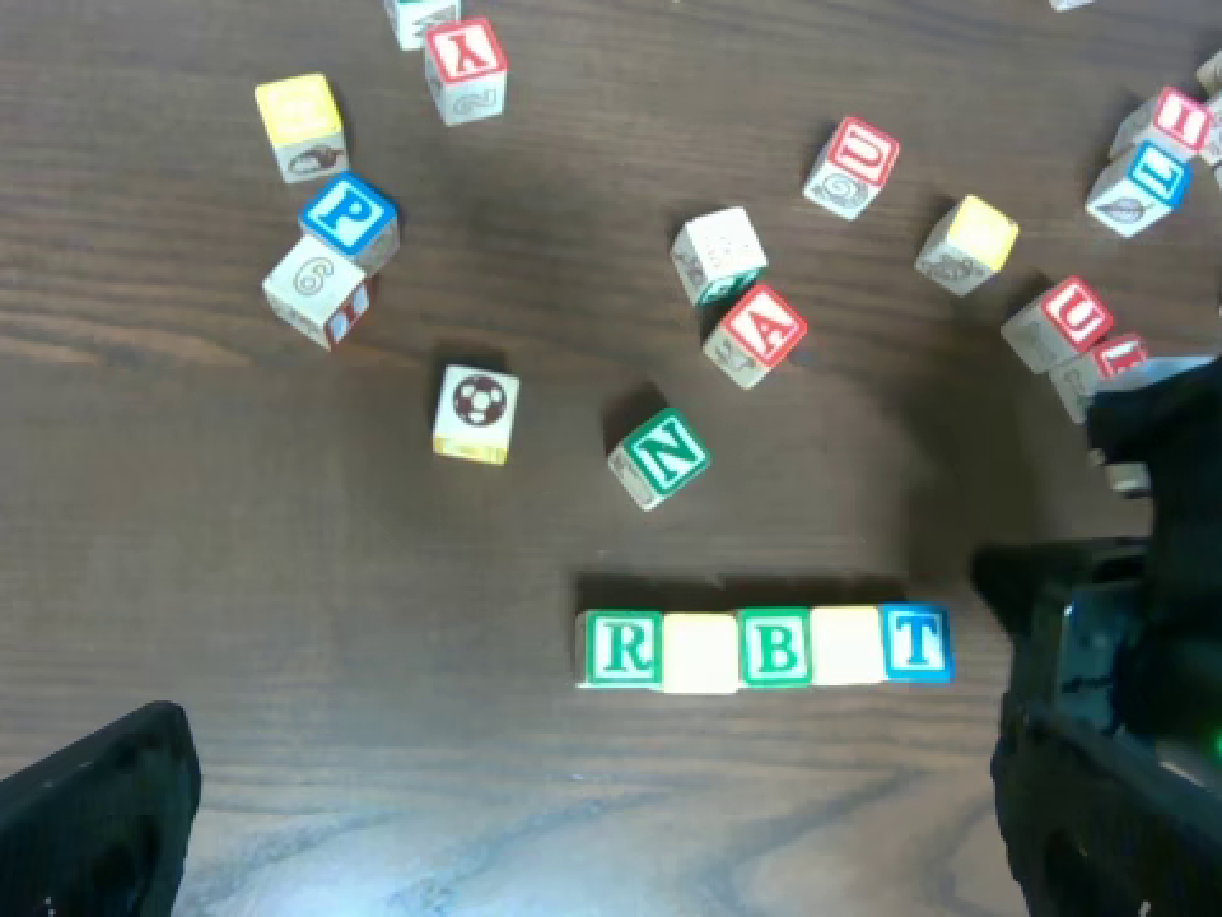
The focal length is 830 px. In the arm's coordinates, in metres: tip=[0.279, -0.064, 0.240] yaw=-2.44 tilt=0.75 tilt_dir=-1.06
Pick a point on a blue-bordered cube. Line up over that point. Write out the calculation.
Blue-bordered cube: pixel (347, 215)
Spot straight below the gripper: (472, 708)
Offset right in the image ≈ -0.062 m
Offset up in the image ≈ 0.194 m
Image right, in the arm's axes = (cos(yaw), sin(yaw)) = (cos(-2.44), sin(-2.44)) = (-0.764, -0.645)
Image up, in the arm's axes = (-sin(yaw), cos(yaw)) = (0.645, -0.764)
Move = offset right · image right + offset up · image up = -0.062 · (-0.764, -0.645) + 0.194 · (0.645, -0.764) = (0.172, -0.108) m
Target = tip + move = (0.279, -0.064) + (0.172, -0.108) = (0.451, -0.172) m
Length of the move = √(0.172² + (-0.108)²) = 0.203 m
Lined up before moving (within 0.02 m)? 0.203 ≥ 0.02, so no
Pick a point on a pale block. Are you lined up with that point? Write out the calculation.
Pale block: pixel (467, 67)
Spot straight below the gripper: (472, 708)
Offset right in the image ≈ -0.019 m
Offset up in the image ≈ 0.272 m
Image right, in the arm's axes = (cos(yaw), sin(yaw)) = (cos(-2.44), sin(-2.44)) = (-0.764, -0.645)
Image up, in the arm's axes = (-sin(yaw), cos(yaw)) = (0.645, -0.764)
Move = offset right · image right + offset up · image up = -0.019 · (-0.764, -0.645) + 0.272 · (0.645, -0.764) = (0.190, -0.196) m
Target = tip + move = (0.279, -0.064) + (0.190, -0.196) = (0.469, -0.260) m
Length of the move = √(0.190² + (-0.196)²) = 0.273 m
Lined up (within 0.02 m)? 0.273 ≥ 0.02, so no
